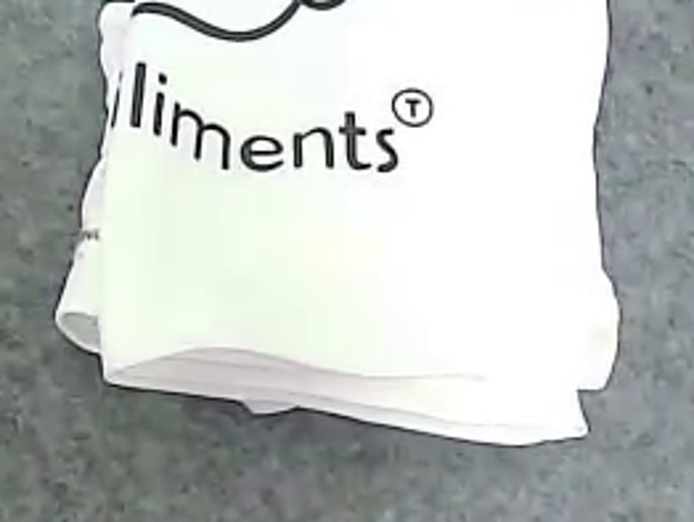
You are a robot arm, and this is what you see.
Q: Has pixel column 311, row 396 got more than 20 in of space between it and the camera? Return a boolean.
A: False
Q: From the viewpoint of this shot, is pixel column 33, row 512 under 29 in away? Return a boolean.
A: True
Q: Is pixel column 1, row 504 nearer to the camera than pixel column 599, row 128, or the other way round? Tell me briefly.
A: Pixel column 1, row 504 is the nearer one.
Q: Need depth of pixel column 263, row 412 from the camera. Tell me briefly.
A: Its depth is about 12.7 in.
Q: From this vantage point, how far off is pixel column 123, row 343? Tell me briefly.
A: 11.4 in from the camera.
Q: How far does pixel column 364, row 162 lie from the point of view of this shot? Tell me briefly.
A: About 13.2 in from the camera.
Q: Judging from the image, how far is pixel column 364, row 162 from pixel column 263, row 412? Tell me briefly.
A: It's about 2.9 in.
